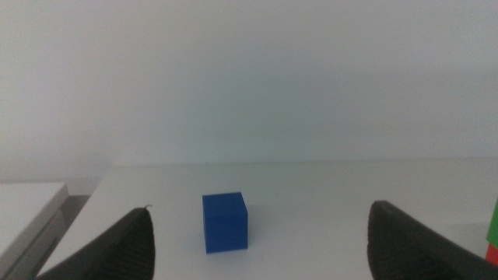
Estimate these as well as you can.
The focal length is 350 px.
end effector lateral offset to the blue cube at pixel [223, 206]: left: 3.4 centimetres
the blue cube at pixel [223, 206] depth (from camera): 42.2 centimetres
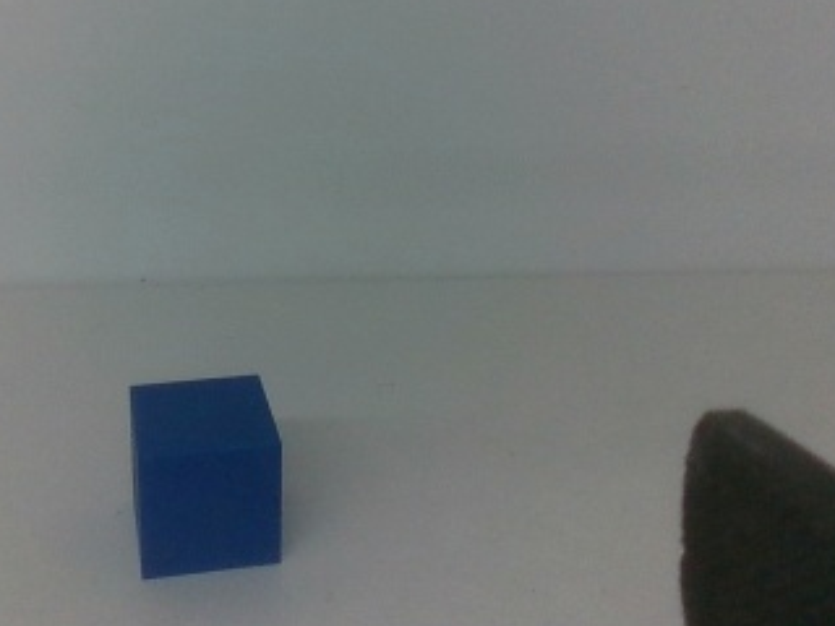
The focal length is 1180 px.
end effector lateral offset to the blue cube at pixel [207, 431]: left: 3.0 centimetres
the blue cube at pixel [207, 431] depth (from camera): 41.6 centimetres
